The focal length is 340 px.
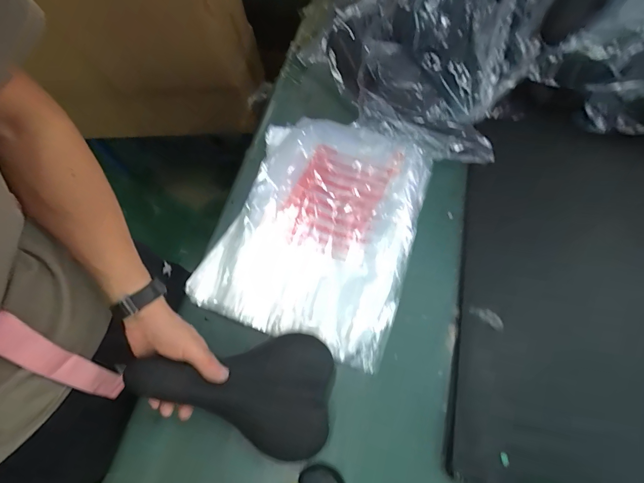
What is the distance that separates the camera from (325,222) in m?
0.62

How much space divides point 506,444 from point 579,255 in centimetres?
36.4

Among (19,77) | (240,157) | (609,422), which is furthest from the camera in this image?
(240,157)

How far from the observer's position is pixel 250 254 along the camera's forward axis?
0.59 meters

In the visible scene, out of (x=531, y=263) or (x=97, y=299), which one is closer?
(x=97, y=299)

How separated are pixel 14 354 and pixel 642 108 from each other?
3.167ft

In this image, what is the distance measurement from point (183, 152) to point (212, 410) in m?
1.48

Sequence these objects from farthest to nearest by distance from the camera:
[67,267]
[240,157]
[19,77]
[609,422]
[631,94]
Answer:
1. [240,157]
2. [631,94]
3. [609,422]
4. [67,267]
5. [19,77]

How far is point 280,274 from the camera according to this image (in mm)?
575

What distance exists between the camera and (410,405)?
0.48 metres

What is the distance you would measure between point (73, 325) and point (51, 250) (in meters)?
0.09

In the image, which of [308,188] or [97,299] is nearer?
[97,299]

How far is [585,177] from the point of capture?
63.7 cm

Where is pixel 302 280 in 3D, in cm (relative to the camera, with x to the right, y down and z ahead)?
(-3.3, 6.5, 56.5)

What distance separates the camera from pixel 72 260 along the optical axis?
1.278 ft

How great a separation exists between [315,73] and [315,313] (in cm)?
59.1

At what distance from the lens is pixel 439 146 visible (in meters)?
0.63

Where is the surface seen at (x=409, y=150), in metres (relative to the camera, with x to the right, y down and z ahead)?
(0.169, -0.175, 0.651)

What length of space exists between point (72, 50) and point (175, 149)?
2.645ft

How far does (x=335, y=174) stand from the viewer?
2.166 feet

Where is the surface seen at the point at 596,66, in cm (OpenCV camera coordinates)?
(46.4, -29.7, 57.2)

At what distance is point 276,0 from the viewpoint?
1.09 metres

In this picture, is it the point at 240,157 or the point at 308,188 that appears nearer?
the point at 308,188
